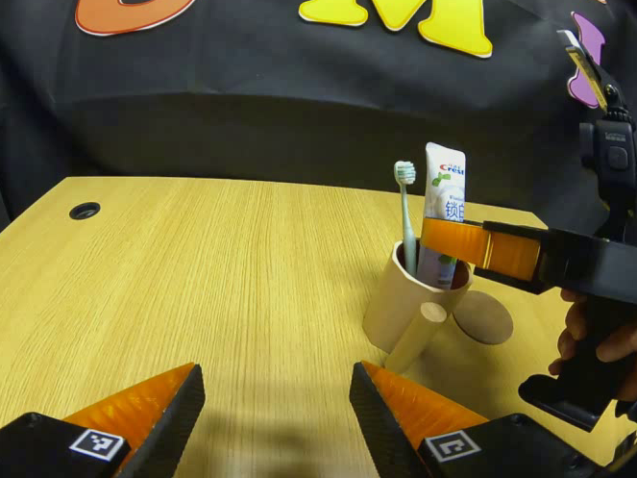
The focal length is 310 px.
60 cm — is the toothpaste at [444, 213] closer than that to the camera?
Yep

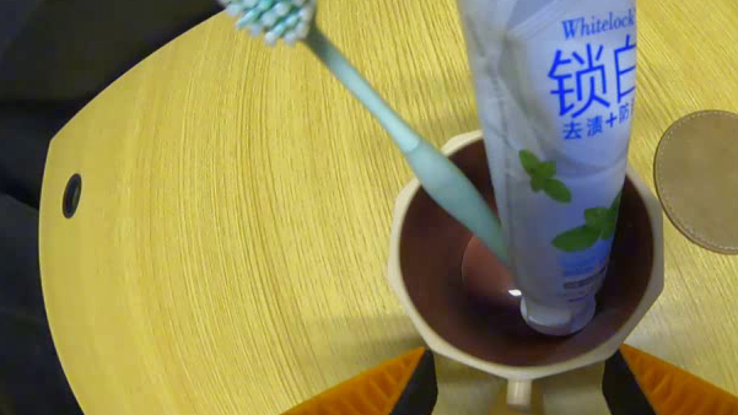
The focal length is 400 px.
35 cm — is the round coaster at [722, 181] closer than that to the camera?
Yep

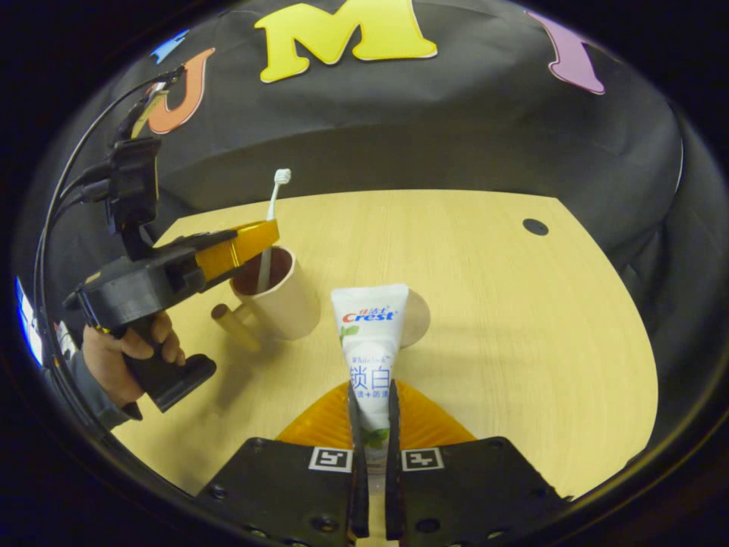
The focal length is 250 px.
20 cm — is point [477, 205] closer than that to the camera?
Nope

